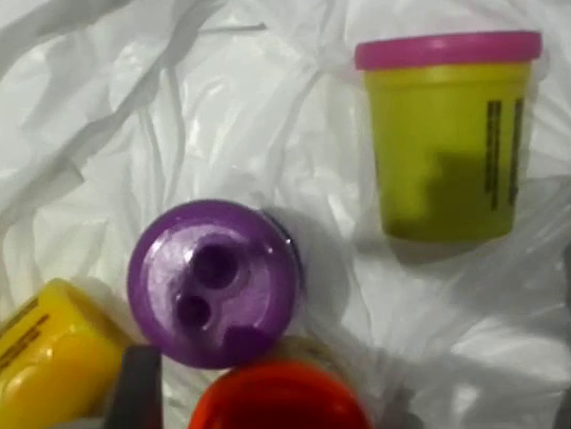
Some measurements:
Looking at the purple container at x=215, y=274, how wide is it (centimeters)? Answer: 4.5 cm
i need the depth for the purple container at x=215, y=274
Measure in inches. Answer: 7.8 in
